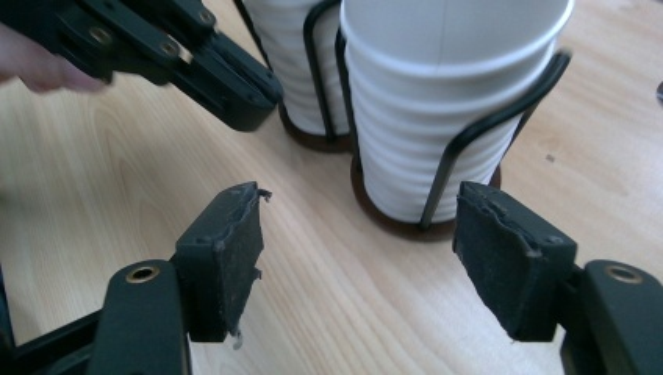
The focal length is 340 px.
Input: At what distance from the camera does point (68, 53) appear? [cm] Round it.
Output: 13 cm
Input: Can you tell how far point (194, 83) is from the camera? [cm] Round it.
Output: 14 cm
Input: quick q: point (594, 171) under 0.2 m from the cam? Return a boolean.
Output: false
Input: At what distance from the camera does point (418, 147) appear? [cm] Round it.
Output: 16 cm
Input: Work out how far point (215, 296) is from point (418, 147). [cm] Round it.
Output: 12 cm
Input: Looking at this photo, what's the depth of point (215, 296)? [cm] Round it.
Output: 7 cm
